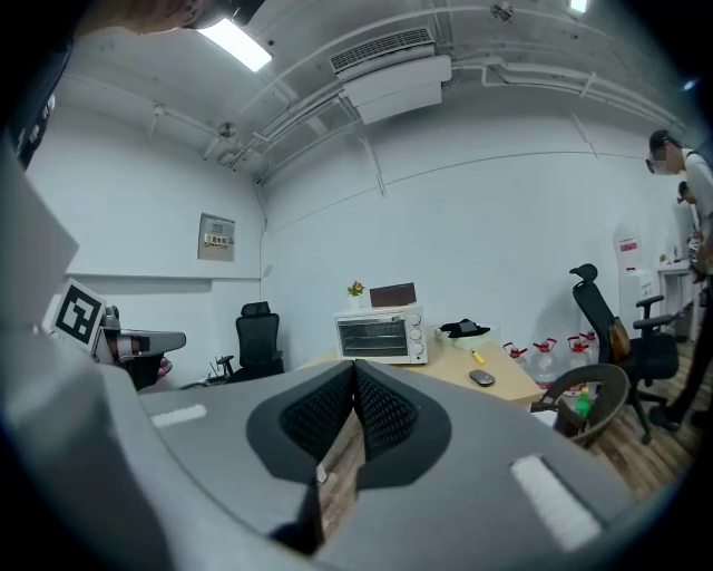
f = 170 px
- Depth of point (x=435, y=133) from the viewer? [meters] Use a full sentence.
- The camera sees point (x=435, y=133) at a depth of 1.342 meters.
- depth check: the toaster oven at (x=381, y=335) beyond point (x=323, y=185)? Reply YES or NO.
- NO
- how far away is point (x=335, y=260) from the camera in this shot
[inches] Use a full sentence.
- The estimated depth of point (x=335, y=260) from the camera is 68.7 inches.
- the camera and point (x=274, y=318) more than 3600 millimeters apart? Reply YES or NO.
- NO
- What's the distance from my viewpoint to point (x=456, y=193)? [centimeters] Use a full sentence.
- The distance between the lens and point (x=456, y=193) is 128.8 centimeters.
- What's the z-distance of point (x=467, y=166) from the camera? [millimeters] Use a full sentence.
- Looking through the camera, point (x=467, y=166) is about 1235 millimeters away.
